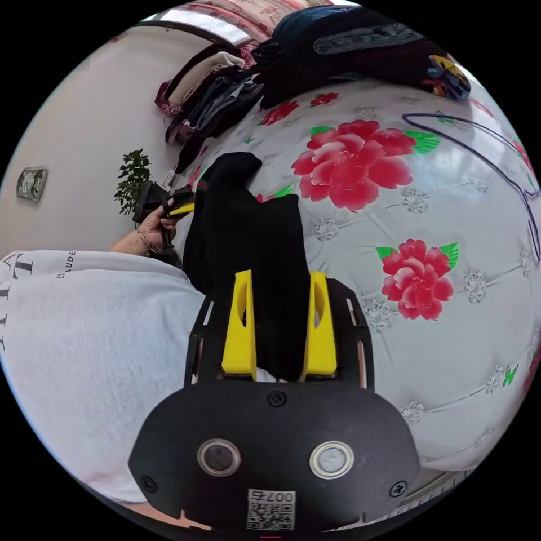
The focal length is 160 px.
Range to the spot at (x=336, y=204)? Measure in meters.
0.193 m.
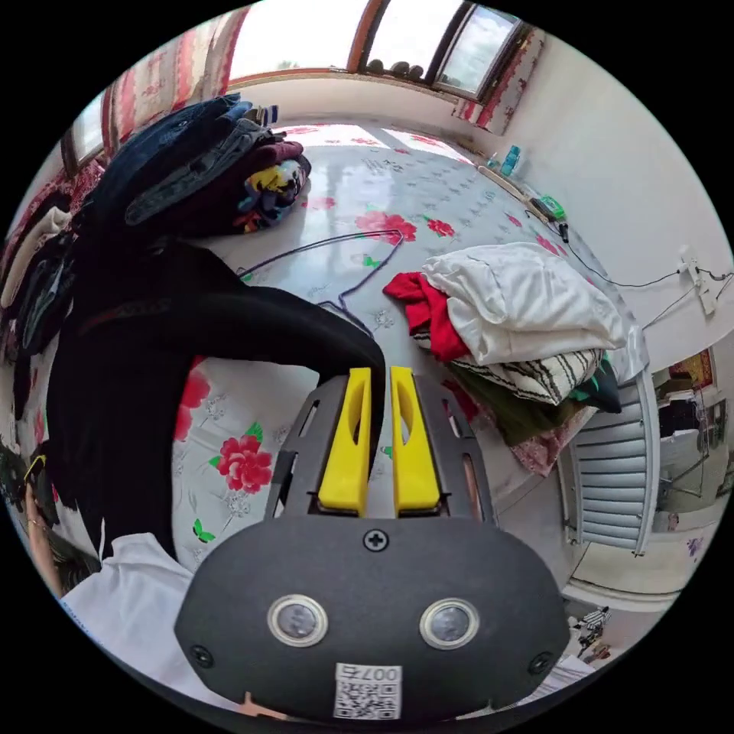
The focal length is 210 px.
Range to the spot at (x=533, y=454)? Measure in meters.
0.298 m.
